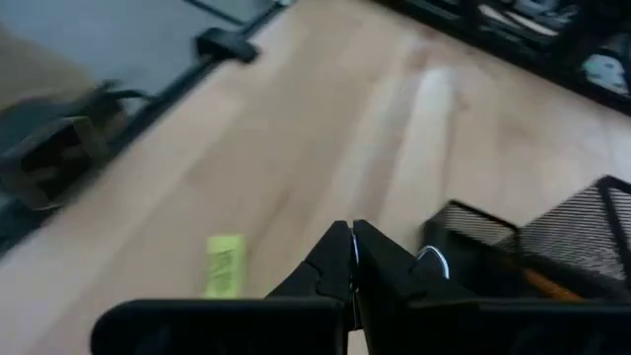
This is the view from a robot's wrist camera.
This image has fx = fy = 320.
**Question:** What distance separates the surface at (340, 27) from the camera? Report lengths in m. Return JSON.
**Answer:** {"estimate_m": 0.383}

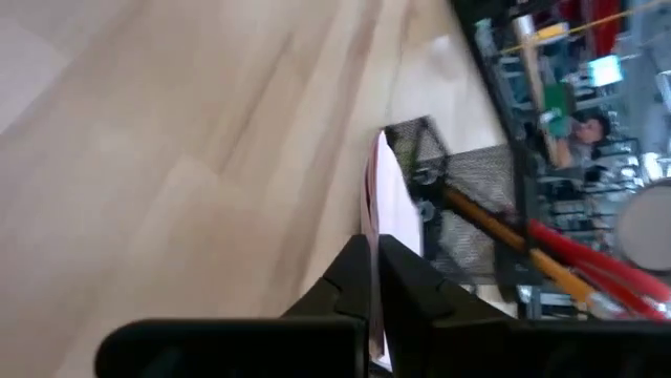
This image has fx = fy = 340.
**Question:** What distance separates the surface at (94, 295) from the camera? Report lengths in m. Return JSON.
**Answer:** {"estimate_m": 0.116}

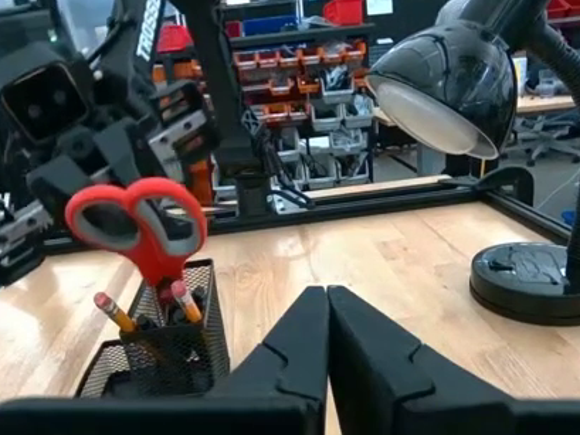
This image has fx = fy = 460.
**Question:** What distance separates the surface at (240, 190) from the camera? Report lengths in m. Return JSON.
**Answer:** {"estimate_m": 0.723}

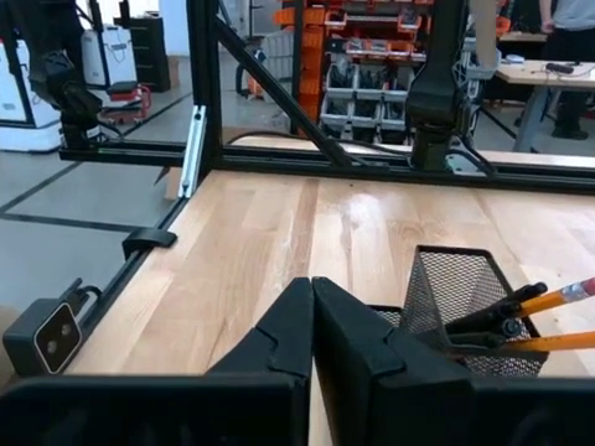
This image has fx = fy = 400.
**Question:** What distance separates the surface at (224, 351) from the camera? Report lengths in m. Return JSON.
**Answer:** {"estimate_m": 0.335}

